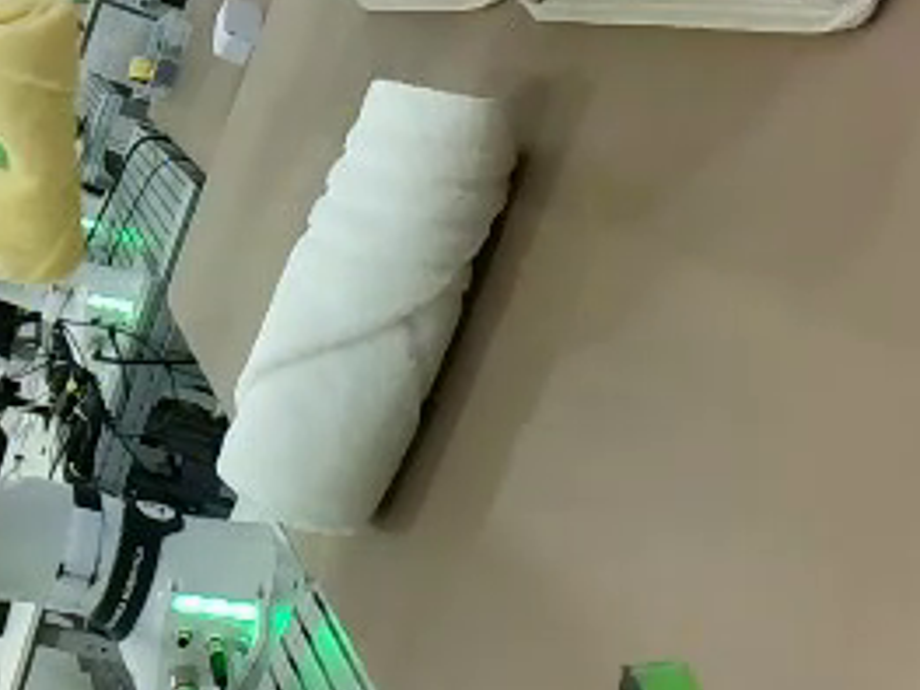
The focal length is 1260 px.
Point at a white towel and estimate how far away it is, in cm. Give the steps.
Location: (376, 302)
Edges: (279, 525), (452, 92)
Span in the image = √((452 − 279)² + (525 − 92)²) = 466 px
Actual span ≈ 21.4 cm
Depth = focal length × actual span ÷ span in the image = 1260 × 21.4 ÷ 466 = 57.9 cm
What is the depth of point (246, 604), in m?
1.092
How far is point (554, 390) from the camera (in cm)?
49.6
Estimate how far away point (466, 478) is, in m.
0.544
